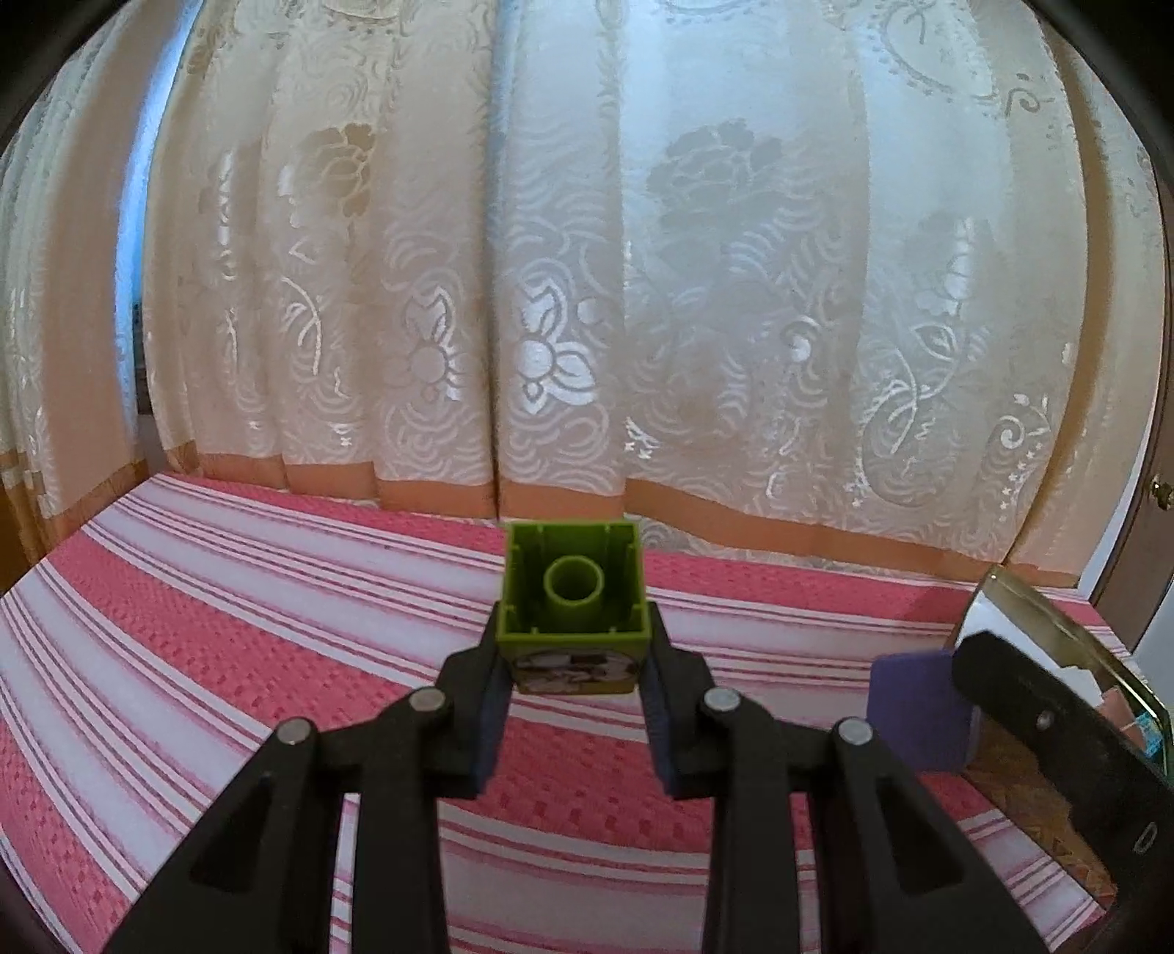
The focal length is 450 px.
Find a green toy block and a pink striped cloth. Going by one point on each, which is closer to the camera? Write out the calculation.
Green toy block: pixel (572, 614), depth ≈ 9.5 cm
Pink striped cloth: pixel (202, 614), depth ≈ 19.5 cm
Comparison: 9.5 < 19.5
Closer to the camera: green toy block
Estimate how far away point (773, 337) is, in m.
0.246
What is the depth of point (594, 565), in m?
0.098
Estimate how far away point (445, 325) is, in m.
0.250
